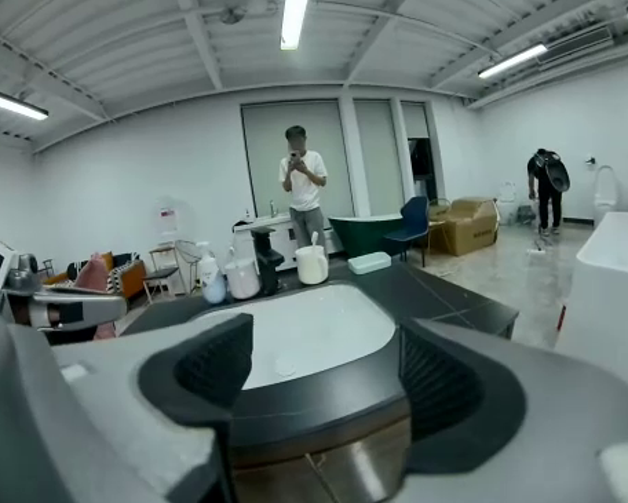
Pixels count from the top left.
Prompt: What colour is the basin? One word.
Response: White

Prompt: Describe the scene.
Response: A wide-angle view from a gripper shows a white basin set in a dark countertop, with cups and bottles along its far edge. Behind it is a bright room with white walls, chairs, a cardboard box and other furniture. One person stands facing the camera holding something up in both hands, and another in dark clothes is bending over on the right.

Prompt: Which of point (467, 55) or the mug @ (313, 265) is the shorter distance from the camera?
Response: mug @ (313, 265)

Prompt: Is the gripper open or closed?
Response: It's open.

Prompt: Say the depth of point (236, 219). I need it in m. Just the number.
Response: 2.80

